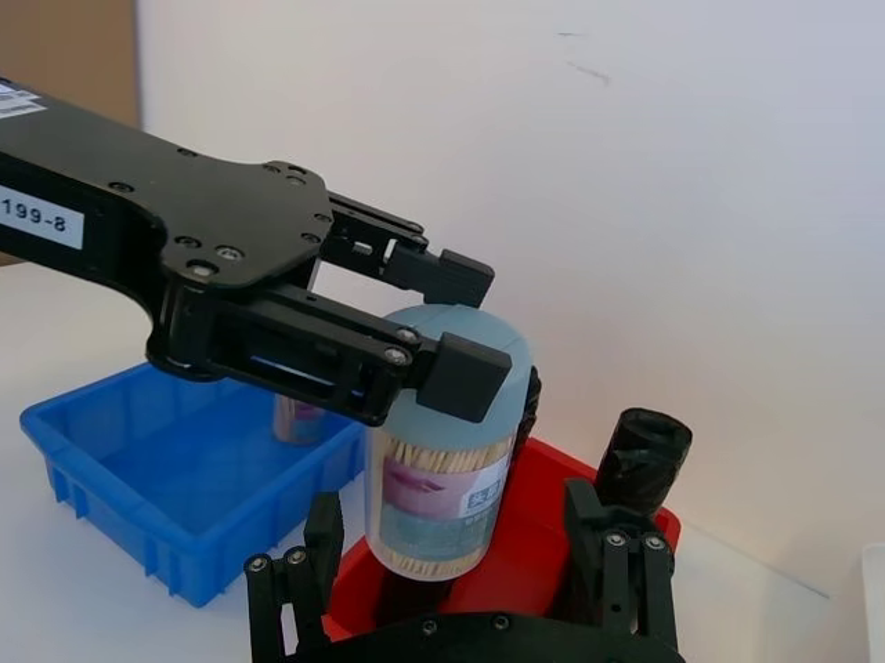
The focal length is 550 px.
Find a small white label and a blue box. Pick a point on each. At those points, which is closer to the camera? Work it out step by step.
Small white label: at (38, 217), depth ≈ 12.0 cm
Blue box: at (173, 463), depth ≈ 44.6 cm
Comparison: 12.0 < 44.6
Closer: small white label
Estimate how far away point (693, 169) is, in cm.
42.0
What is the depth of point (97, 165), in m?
0.125
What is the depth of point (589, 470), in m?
0.445
